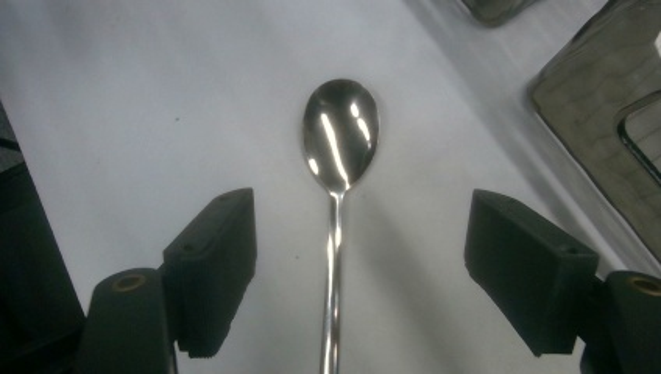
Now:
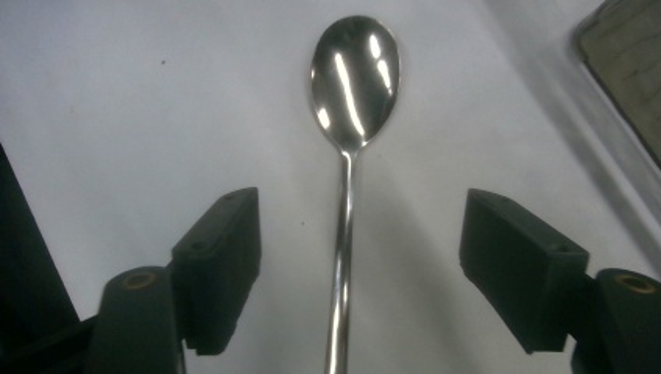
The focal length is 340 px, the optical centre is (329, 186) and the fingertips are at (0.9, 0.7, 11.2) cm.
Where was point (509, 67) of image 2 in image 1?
[474, 117]
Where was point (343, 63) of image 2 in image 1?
[329, 119]
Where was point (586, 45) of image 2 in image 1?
[538, 99]
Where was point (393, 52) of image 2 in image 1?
[373, 107]
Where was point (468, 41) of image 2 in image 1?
[438, 96]
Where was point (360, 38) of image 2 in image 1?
[344, 97]
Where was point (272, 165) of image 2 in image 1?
[269, 206]
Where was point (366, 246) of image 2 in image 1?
[356, 269]
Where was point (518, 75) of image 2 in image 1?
[482, 124]
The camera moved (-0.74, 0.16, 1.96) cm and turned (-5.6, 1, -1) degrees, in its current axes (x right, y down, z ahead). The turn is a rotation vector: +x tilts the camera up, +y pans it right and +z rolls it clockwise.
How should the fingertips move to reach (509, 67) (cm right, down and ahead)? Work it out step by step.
Same point in image 1: (474, 117)
Lens distortion: small
With the camera's turn undone = (474, 117) rotated by (5.6, -1, 1) degrees = (472, 85)
Disparity in x = 472 − 509 = -37 px
Pixels from centre = 472 − 329 = 143 px
Depth = (focal length × move right − pixels from centre × move ahead) / disparity = (340 × (-0.74) − 143 × 1.96) / (-37) = (-251.6 − 280.28) / (-37) = -531.88 / (-37) = 14.4 cm
Right of the camera = (x − centre x) × depth / focal length = (509 − 329) × 14.4 / 340 = 7.6 cm
Down from the camera = (y − centre y) × depth / focal length = (67 − 186) × 14.4 / 340 = -5.0 cm
From the fingertips = (right, down, depth) − fingertips = (7.6, -5.0, 14.4) − (0.9, 0.7, 11.2) = (6.7, -5.7, 3.2) cm
Is that point where the fingertips would close? no
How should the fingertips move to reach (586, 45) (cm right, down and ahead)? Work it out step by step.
Same point in image 1: (538, 99)
Lens distortion: small
With the camera's turn undone = (538, 99) rotated by (5.6, -1, 1) degrees = (538, 67)
Disparity in x = 538 − 586 = -48 px
Pixels from centre = 538 − 329 = 209 px
Depth = (focal length × move right − pixels from centre × move ahead) / disparity = (340 × (-0.74) − 209 × 1.96) / (-48) = (-251.6 − 409.64) / (-48) = -661.24 / (-48) = 13.8 cm
Right of the camera ≈ 10.6 cm
Down from the camera ≈ -5.8 cm
From the fingertips = (right, down, depth) − fingertips = (10.6, -5.8, 13.8) − (0.9, 0.7, 11.2) = (9.7, -6.5, 2.6) cm
Is that point where the fingertips would close? no
